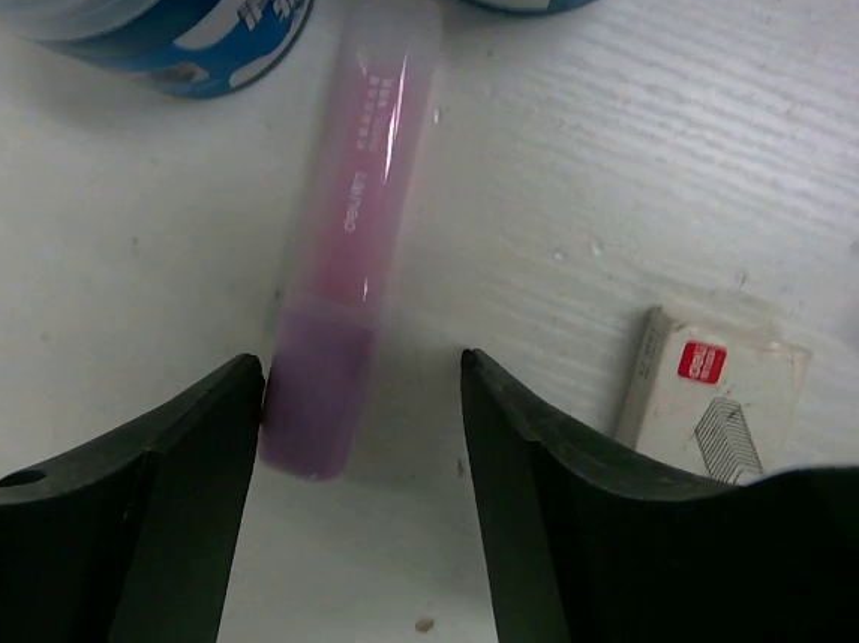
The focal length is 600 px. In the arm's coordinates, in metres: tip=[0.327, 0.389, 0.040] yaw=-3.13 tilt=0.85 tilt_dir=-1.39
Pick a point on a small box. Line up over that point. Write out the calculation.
Small box: pixel (714, 388)
Spot straight below the gripper: (363, 362)
Offset right in the picture ≈ 0.081 m
Offset up in the picture ≈ -0.004 m
Picture right, in the arm's axes = (cos(yaw), sin(yaw)) = (cos(-3.13), sin(-3.13)) = (-1.000, -0.012)
Picture up, in the arm's axes = (-sin(yaw), cos(yaw)) = (0.012, -1.000)
Move = offset right · picture right + offset up · picture up = 0.081 · (-1.000, -0.012) + (-0.004) · (0.012, -1.000) = (-0.081, 0.003) m
New position = tip + move = (0.327, 0.389) + (-0.081, 0.003) = (0.246, 0.392) m
Length of the move = √((-0.081)² + 0.003²) = 0.081 m
Lined up before moving (within 0.02 m)? 0.081 ≥ 0.02, so no
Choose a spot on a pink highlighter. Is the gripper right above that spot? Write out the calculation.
Pink highlighter: pixel (390, 35)
Spot straight below the gripper: (363, 362)
Offset right in the picture ≈ 0.008 m
Offset up in the picture ≈ 0.082 m
Picture right, in the arm's axes = (cos(yaw), sin(yaw)) = (cos(-3.13), sin(-3.13)) = (-1.000, -0.012)
Picture up, in the arm's axes = (-sin(yaw), cos(yaw)) = (0.012, -1.000)
Move = offset right · picture right + offset up · picture up = 0.008 · (-1.000, -0.012) + 0.082 · (0.012, -1.000) = (-0.007, -0.082) m
New position = tip + move = (0.327, 0.389) + (-0.007, -0.082) = (0.320, 0.307) m
Length of the move = √((-0.007)² + (-0.082)²) = 0.082 m
Lined up (within 0.02 m)? 0.082 ≥ 0.02, so no
